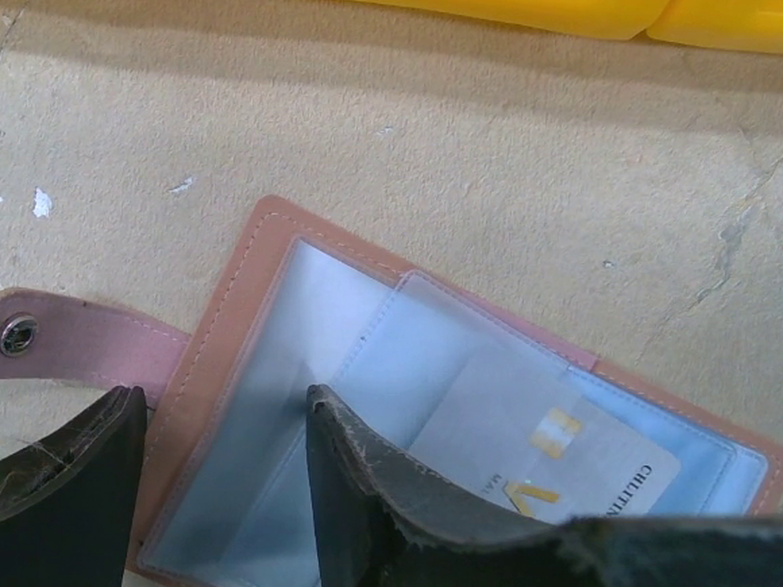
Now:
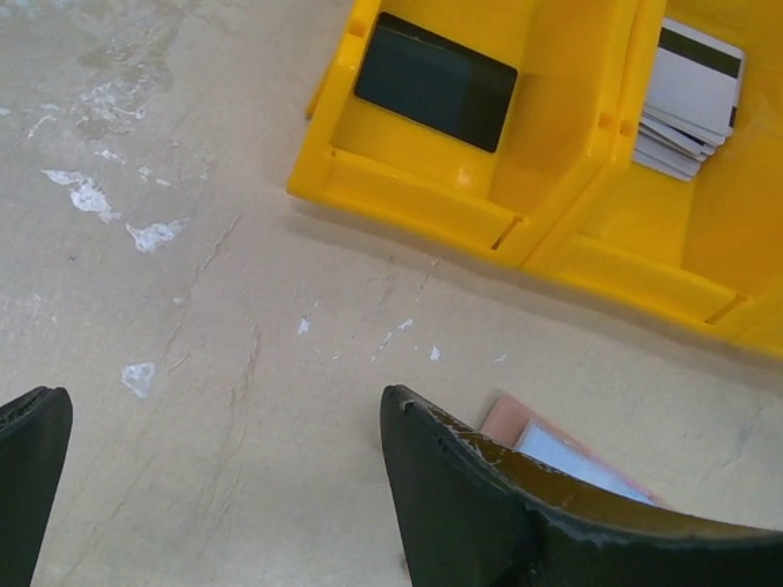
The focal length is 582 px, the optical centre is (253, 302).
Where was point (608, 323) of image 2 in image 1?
[410, 65]
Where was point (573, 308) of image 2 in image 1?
[327, 50]
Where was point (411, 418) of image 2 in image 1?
on the gripper
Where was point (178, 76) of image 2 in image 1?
out of view
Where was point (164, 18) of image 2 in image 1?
out of view
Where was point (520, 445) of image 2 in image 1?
[251, 348]
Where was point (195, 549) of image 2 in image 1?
out of view
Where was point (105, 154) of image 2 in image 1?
out of view
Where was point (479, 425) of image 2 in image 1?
[160, 325]
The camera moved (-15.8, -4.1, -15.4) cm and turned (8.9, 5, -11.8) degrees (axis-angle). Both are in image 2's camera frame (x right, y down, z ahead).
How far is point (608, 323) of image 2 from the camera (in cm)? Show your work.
Same point in image 1: (410, 65)
Lens distortion: small
With the camera's turn undone = (410, 65) rotated by (-8.9, -5, 11.8) degrees = (384, 197)
Disparity in x = 384 - 608 = -224 px
Pixels from centre = 384 - 253 = 131 px
Depth = (focal length × move right - pixels from centre × move ahead) / disparity = (582 × (-15.8) - 131 × (-15.4)) / (-224) = (-9195.6 - (-2017.4)) / (-224) = -7178.2 / (-224) = 32.0 cm
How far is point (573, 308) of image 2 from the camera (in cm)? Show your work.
Same point in image 1: (327, 50)
Lens distortion: small
With the camera's turn undone = (327, 50) rotated by (-8.9, -5, 11.8) degrees = (312, 167)
Disparity in x = 312 - 573 = -261 px
Pixels from centre = 312 - 253 = 59 px
Depth = (focal length × move right - pixels from centre × move ahead) / disparity = (582 × (-15.8) - 59 × (-15.4)) / (-261) = (-9195.6 - (-908.6)) / (-261) = -8287 / (-261) = 31.8 cm
